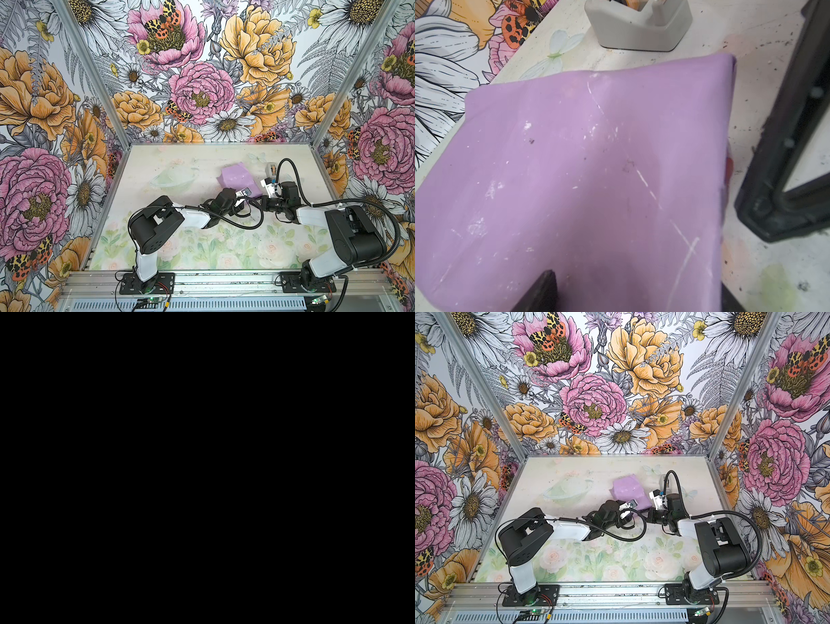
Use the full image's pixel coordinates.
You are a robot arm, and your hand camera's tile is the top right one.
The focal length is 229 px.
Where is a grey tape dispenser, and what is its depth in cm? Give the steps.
Position in the image: (639, 18)
Edges: (585, 10), (692, 16)
Span in pixels = √((692 − 585)² + (16 − 10)²) = 107 px
Physical span ≈ 12.3 cm
Depth = focal length × physical span / span in pixels = 229 × 12.3 / 107 = 26.3 cm
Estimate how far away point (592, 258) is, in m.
0.093
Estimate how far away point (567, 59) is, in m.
0.327
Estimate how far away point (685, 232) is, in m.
0.076
